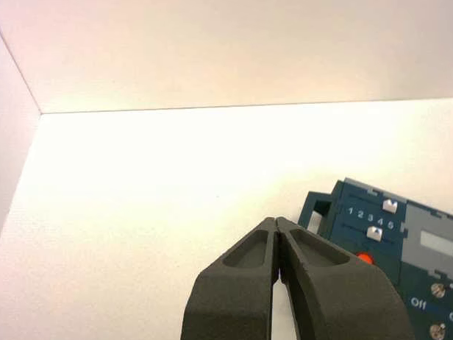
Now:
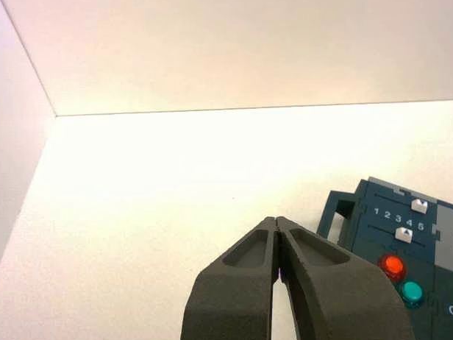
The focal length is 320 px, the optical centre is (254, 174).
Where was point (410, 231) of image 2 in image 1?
[380, 230]
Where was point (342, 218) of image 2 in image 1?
[320, 217]
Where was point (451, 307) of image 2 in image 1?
[414, 299]
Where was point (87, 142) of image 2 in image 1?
[74, 141]
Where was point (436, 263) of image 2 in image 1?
[402, 259]
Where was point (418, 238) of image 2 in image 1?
[387, 236]
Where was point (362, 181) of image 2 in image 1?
[339, 182]
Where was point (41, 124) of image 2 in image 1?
[27, 123]
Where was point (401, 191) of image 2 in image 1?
[374, 192]
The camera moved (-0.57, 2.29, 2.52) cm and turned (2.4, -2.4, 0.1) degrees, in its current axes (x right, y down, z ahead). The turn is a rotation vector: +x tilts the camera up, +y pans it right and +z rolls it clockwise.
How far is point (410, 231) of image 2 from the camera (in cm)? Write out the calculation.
In image 1: (380, 230)
Lens distortion: small
Corrected for the turn = (380, 230) rotated by (-2.4, 2.4, -0.1) degrees = (397, 245)
Shift in y = 245 − 231 = 14 px
Pixels from centre = 245 − 174 = 71 px
Depth = (focal length × move down − pixels from centre × move ahead) / shift = (320 × 2.29 − 71 × 2.52) / 14 = (732.8 − 178.92) / 14 = 553.88 / 14 = 39.6 cm
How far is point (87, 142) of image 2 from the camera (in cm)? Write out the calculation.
In image 1: (74, 141)
Lens distortion: small
Corrected for the turn = (74, 141) rotated by (-2.4, 2.4, -0.1) degrees = (92, 155)
Shift in y = 155 − 142 = 13 px
Pixels from centre = 155 − 174 = -19 px
Depth = (focal length × move down − pixels from centre × move ahead) / shift = (320 × 2.29 − (-19) × 2.52) / 13 = (732.8 − (-47.88)) / 13 = 780.68 / 13 = 60.1 cm
